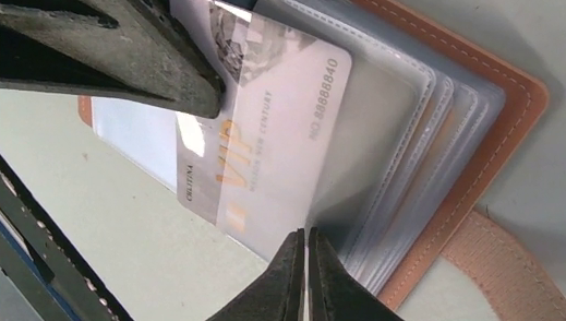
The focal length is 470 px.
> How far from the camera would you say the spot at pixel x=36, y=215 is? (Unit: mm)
322
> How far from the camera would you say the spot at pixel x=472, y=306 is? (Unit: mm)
148
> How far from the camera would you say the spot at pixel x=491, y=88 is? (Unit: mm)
108
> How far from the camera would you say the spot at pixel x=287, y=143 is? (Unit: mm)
139
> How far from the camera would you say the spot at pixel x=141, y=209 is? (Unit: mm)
241
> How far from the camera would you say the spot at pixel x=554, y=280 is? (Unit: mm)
128
